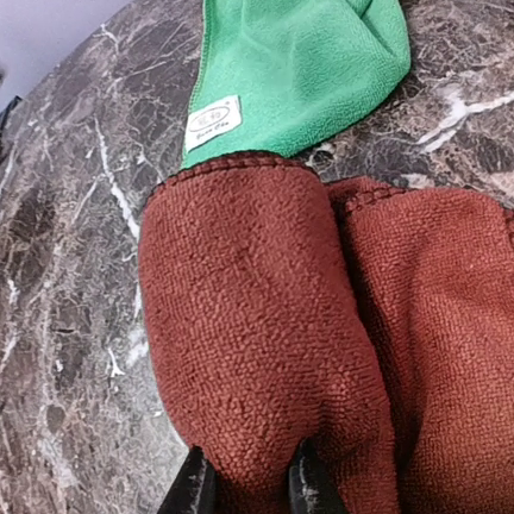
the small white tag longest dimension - 0.03 meters
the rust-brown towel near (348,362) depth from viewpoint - 0.09 meters
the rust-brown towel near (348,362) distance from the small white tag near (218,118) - 0.16 meters
